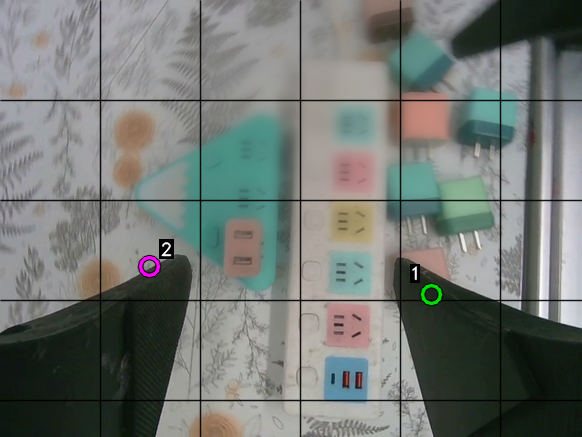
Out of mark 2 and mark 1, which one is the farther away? Mark 2 is more distant.
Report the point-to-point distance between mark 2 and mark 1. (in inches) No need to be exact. They're about 11 inches apart.
